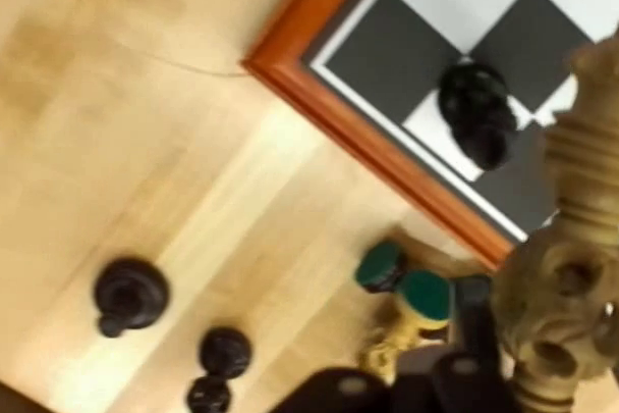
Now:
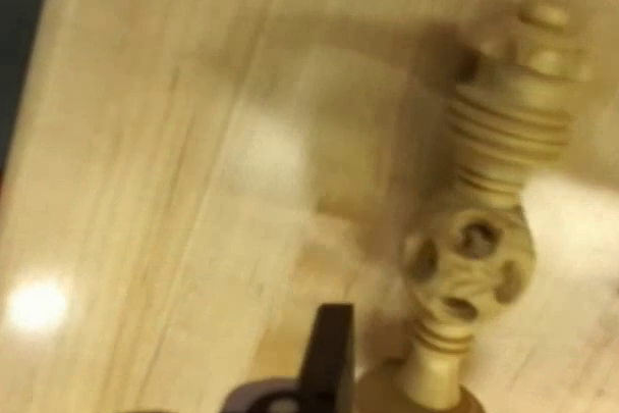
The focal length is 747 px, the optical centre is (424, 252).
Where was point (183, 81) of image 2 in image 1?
out of view
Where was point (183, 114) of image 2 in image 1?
out of view
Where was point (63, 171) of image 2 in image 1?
out of view
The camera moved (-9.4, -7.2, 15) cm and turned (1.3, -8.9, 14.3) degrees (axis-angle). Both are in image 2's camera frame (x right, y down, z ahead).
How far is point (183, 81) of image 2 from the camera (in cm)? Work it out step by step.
Match in image 1: out of view, so can't triangulate
Depth by eye ≈ 16.6 cm
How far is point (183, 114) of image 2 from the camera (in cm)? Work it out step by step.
Match in image 1: out of view, so can't triangulate
Depth by eye ≈ 16.9 cm
